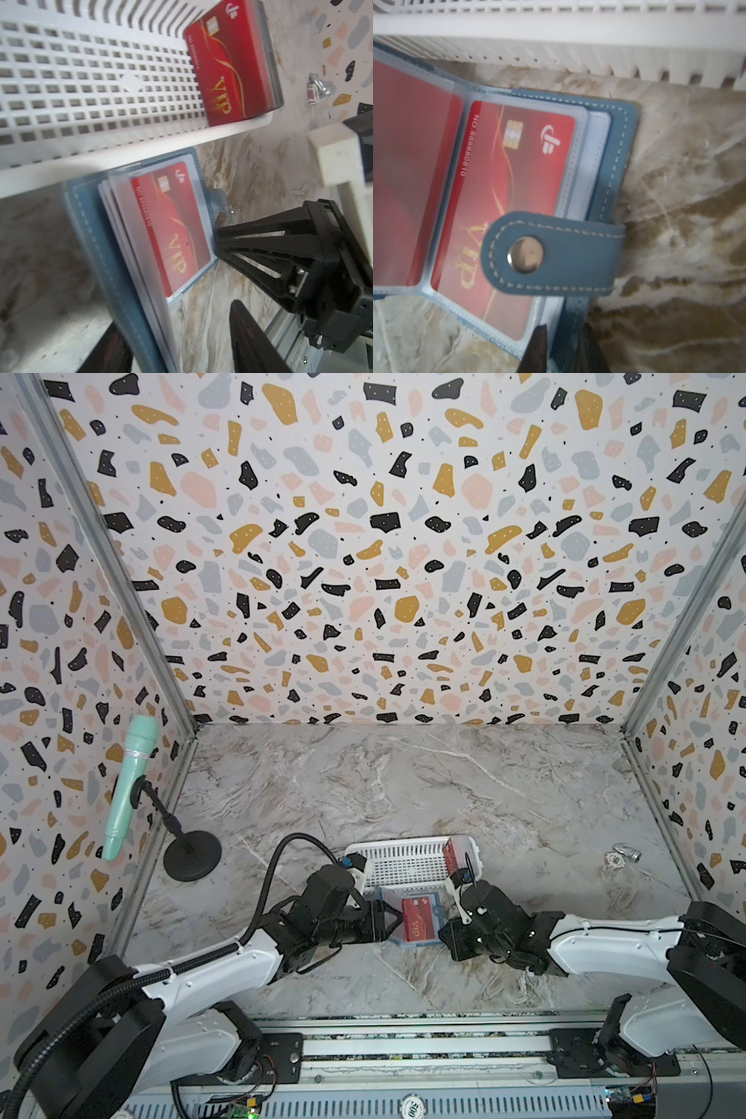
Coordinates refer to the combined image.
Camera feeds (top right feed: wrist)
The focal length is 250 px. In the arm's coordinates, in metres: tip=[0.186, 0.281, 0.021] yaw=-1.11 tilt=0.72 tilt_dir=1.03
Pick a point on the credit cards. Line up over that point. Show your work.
Credit cards: pixel (516, 175)
Spot straight below the gripper: (560, 338)
Offset right in the image: about -0.018 m
Offset up in the image: about 0.059 m
Image right, in the arm's axes = (cos(yaw), sin(yaw)) = (cos(-1.11), sin(-1.11)) = (0.445, -0.896)
Image up, in the arm's axes = (-sin(yaw), cos(yaw)) = (0.896, 0.445)
Move = offset right * image right + offset up * image up = -0.018 * (0.445, -0.896) + 0.059 * (0.896, 0.445) = (0.045, 0.042) m
New position = tip + move = (0.186, 0.281) + (0.045, 0.042) = (0.231, 0.323) m
Distance to move = sqrt(0.045^2 + 0.042^2) = 0.062 m
Lined up before the move (within 0.02 m)? 0.062 >= 0.02, so no
